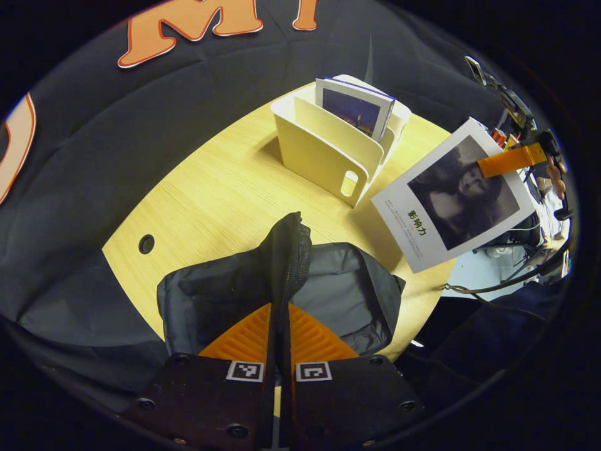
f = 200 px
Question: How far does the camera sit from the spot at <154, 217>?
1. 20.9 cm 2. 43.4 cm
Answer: 2. 43.4 cm

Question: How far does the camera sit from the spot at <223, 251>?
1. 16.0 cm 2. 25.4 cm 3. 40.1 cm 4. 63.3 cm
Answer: 3. 40.1 cm

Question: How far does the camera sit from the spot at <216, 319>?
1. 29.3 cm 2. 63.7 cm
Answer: 1. 29.3 cm

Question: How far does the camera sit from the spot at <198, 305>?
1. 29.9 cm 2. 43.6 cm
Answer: 1. 29.9 cm

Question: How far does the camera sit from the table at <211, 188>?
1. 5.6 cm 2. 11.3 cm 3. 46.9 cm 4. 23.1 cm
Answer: 3. 46.9 cm

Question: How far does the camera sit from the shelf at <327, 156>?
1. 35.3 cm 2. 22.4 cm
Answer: 1. 35.3 cm

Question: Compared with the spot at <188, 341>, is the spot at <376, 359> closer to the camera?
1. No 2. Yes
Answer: 2. Yes

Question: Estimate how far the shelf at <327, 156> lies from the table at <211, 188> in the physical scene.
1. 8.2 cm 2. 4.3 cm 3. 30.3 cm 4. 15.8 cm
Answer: 3. 30.3 cm

